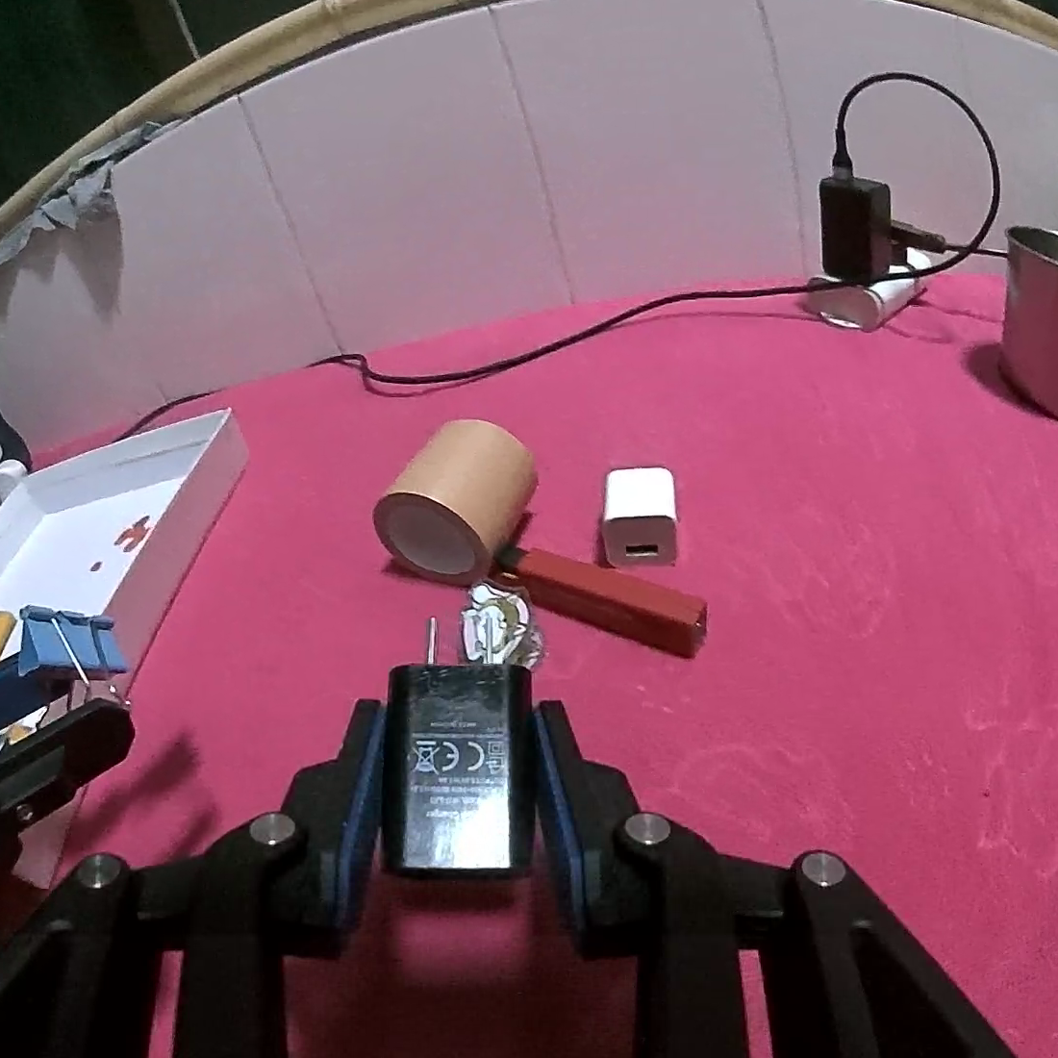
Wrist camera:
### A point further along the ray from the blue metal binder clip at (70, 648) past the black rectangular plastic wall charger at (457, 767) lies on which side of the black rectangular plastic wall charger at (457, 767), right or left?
right

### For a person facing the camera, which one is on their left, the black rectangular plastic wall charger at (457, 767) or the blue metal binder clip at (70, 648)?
the black rectangular plastic wall charger

